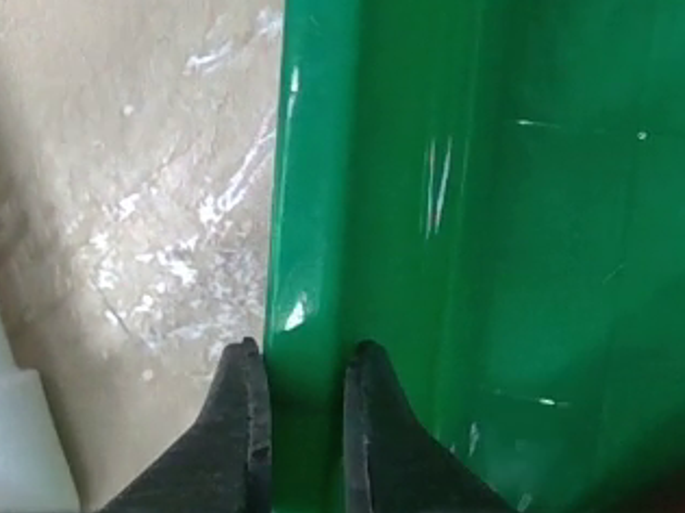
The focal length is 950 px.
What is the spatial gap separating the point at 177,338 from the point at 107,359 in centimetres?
2.1

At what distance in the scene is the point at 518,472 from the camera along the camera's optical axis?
7.49 inches

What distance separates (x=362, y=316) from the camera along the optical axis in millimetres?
145

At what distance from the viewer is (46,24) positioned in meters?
0.22

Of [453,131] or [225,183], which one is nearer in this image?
[453,131]

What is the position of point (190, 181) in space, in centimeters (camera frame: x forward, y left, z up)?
(21.1, 3.4, 1.7)

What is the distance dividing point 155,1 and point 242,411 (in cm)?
12.3

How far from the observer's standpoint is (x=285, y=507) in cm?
8.6

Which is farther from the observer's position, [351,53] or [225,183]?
[225,183]

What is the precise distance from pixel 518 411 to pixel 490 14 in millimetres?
78

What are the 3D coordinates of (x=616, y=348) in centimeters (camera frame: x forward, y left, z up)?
(18.1, -5.2, -1.7)

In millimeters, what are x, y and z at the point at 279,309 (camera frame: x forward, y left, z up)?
(136, 9, -7)

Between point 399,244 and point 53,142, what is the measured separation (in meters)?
0.10

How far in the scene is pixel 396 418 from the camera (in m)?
0.11

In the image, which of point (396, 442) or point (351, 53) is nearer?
point (396, 442)

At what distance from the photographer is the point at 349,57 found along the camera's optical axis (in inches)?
5.14

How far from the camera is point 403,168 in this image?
15.3 cm

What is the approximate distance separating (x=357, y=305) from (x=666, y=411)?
73mm

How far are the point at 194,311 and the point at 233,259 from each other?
0.02m

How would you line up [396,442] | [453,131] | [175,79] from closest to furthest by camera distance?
[396,442] < [453,131] < [175,79]

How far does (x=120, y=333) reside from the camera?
0.22 m

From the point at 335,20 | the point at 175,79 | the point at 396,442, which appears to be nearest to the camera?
the point at 396,442

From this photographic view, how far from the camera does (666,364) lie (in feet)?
0.59
